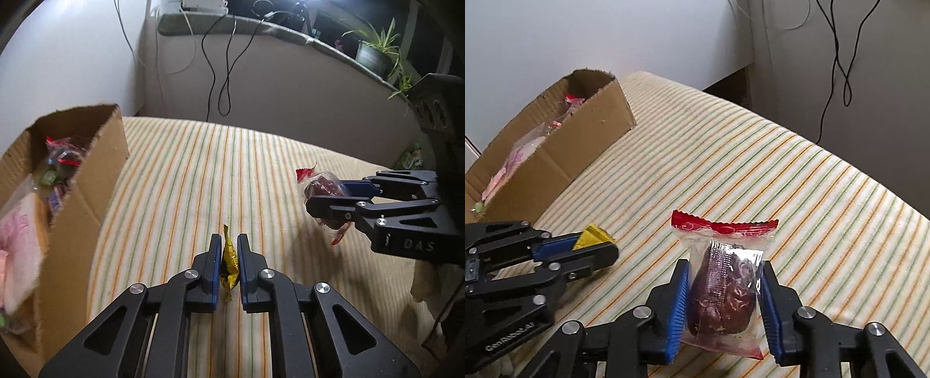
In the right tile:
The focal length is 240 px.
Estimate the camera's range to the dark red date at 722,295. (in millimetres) About 93 millimetres.
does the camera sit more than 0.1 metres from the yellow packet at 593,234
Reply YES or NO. YES
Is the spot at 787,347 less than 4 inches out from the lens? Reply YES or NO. YES
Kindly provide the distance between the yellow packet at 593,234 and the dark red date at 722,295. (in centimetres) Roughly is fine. It's about 11 centimetres.
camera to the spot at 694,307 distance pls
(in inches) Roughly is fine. It's roughly 4 inches from the lens.
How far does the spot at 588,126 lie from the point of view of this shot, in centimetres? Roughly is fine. About 21 centimetres from the camera.
